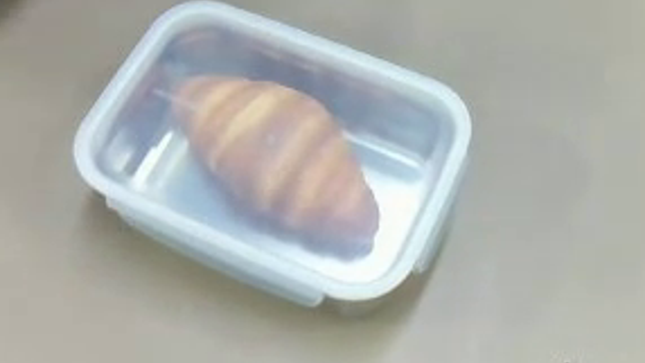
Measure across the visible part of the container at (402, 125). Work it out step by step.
True size ≈ 19.4 cm
Edge pixels: (104, 92), (445, 222)
Apparent size = √((445 − 104)² + (222 − 92)²) = 365 px
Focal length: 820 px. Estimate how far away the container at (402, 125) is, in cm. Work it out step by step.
Distance = focal length × true size / apparent size = 820 × 19.4 / 365 = 43.6 cm
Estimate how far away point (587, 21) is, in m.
0.53
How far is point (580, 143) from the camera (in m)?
0.48
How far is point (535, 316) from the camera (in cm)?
43.2
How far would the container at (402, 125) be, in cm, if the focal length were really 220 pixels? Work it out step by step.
Distance = focal length × true size / apparent size = 220 × 19.4 / 365 = 11.7 cm
